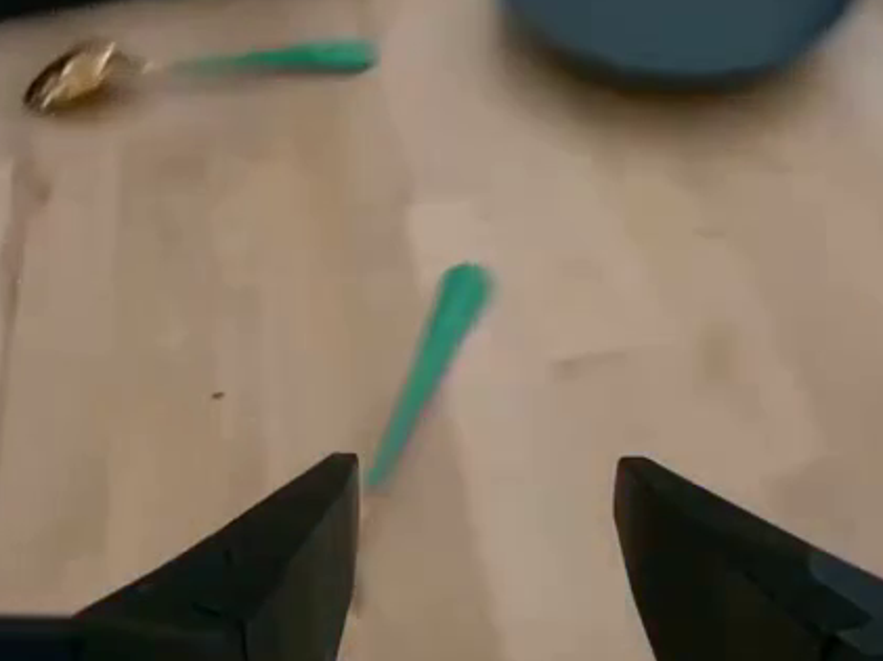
Tell me the sideways offset of the spoon at (95,66) relative to the end effector. Report lengths in metres. Answer in a sentence.
With respect to the gripper tips, the lateral displacement of the spoon at (95,66) is 0.197m to the left.
Per the end effector's camera, does it need to go up or down to point at the spoon at (95,66)? Answer in a sentence.
In the camera picture, the jaws need to travel toward the spoon at (95,66) by going up.
In the approach direction, what's the distance between the fingertips and the smooth green handle at (468,286), in metres? Answer in a sentence.
In the pointing direction, the distance still to close between the jaws and the smooth green handle at (468,286) is 0.196m.
